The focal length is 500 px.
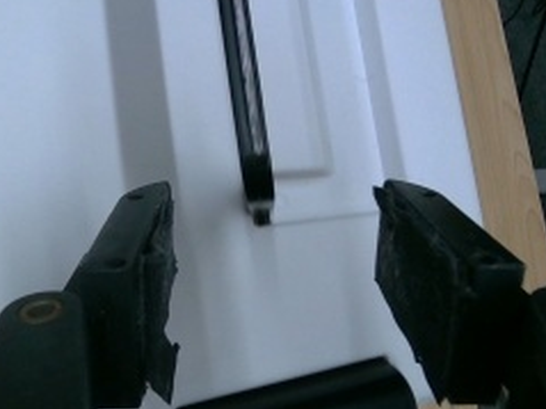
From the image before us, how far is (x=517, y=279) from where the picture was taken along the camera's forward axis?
7.3 centimetres

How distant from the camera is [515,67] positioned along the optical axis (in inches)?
55.03

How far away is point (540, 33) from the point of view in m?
1.455

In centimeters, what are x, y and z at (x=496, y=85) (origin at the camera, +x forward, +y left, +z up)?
(42.0, -18.4, 9.8)

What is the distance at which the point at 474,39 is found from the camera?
41.5 cm

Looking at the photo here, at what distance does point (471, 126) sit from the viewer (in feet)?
1.316

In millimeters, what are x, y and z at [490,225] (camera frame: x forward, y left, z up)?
(396, -166, -15)

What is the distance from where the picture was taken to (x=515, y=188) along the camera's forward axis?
1.358 feet

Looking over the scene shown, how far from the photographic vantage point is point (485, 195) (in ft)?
1.300

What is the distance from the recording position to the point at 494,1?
1.418ft

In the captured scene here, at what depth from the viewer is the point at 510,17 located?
1.409 metres
